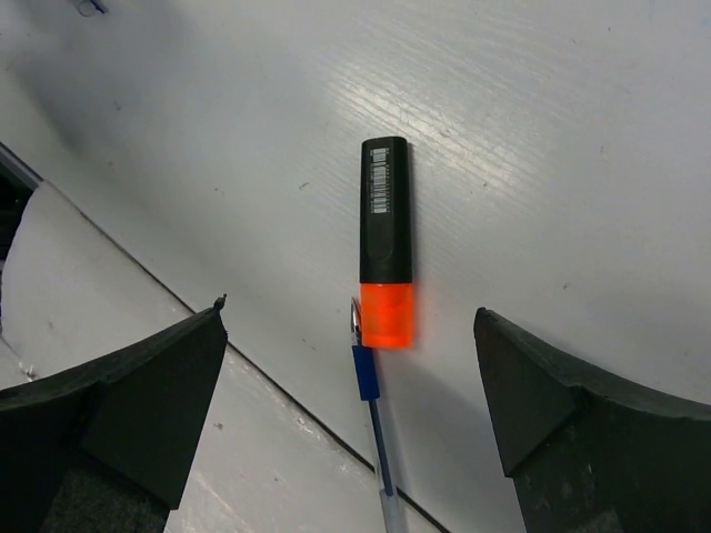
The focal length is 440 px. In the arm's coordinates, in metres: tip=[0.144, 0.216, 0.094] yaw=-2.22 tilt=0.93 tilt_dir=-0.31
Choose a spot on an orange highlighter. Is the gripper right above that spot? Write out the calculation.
Orange highlighter: at (386, 241)
Where the gripper would land: (417, 299)
Error right in the picture ≈ -0.013 m
Error up in the picture ≈ 0.029 m
Picture right, in the arm's axes = (cos(yaw), sin(yaw)) = (cos(-2.22), sin(-2.22)) = (-0.605, -0.797)
Picture up, in the arm's axes = (-sin(yaw), cos(yaw)) = (0.797, -0.605)
Move = error right · picture right + error up · picture up = -0.013 · (-0.605, -0.797) + 0.029 · (0.797, -0.605) = (0.031, -0.007) m
New position = tip + move = (0.144, 0.216) + (0.031, -0.007) = (0.175, 0.209) m
Distance to move = √(0.031² + (-0.007)²) = 0.032 m
Lined up (within 0.02 m)? 0.032 ≥ 0.02, so no
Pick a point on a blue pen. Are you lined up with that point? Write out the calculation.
Blue pen: at (363, 360)
Where the gripper would land: (417, 299)
Error right in the picture ≈ -0.029 m
Error up in the picture ≈ -0.033 m
Picture right, in the arm's axes = (cos(yaw), sin(yaw)) = (cos(-2.22), sin(-2.22)) = (-0.605, -0.797)
Picture up, in the arm's axes = (-sin(yaw), cos(yaw)) = (0.797, -0.605)
Move = error right · picture right + error up · picture up = -0.029 · (-0.605, -0.797) + (-0.033) · (0.797, -0.605) = (-0.009, 0.043) m
New position = tip + move = (0.144, 0.216) + (-0.009, 0.043) = (0.135, 0.259) m
Distance to move = √((-0.009)² + 0.043²) = 0.044 m
Lined up (within 0.02 m)? 0.044 ≥ 0.02, so no
